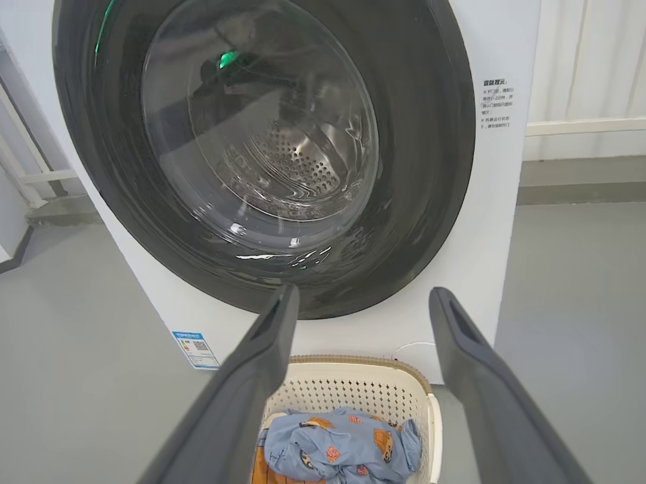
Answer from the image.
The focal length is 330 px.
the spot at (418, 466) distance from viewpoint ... 445 mm
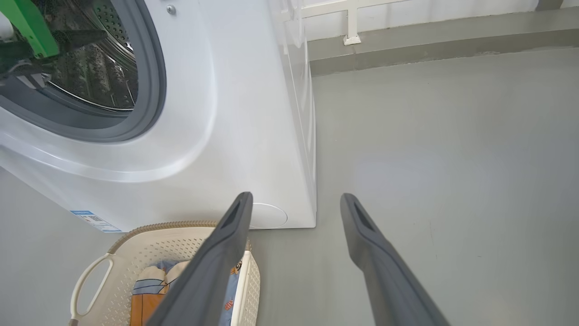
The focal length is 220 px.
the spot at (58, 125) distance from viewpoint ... 332 mm
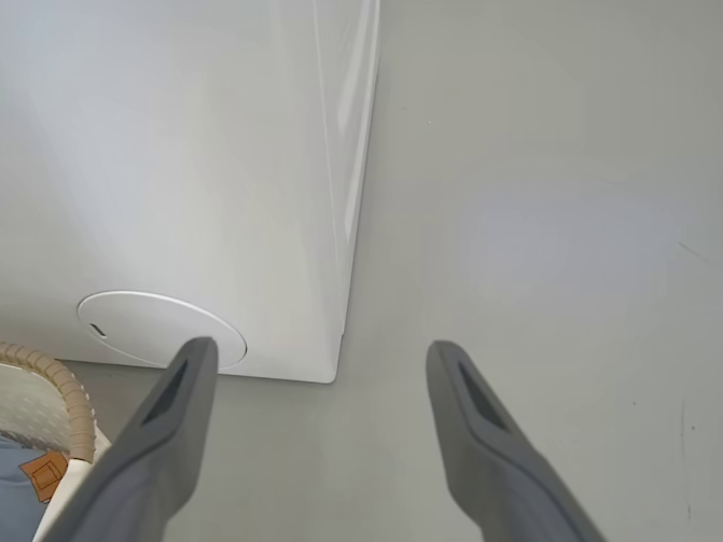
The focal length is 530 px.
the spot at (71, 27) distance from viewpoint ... 148 mm
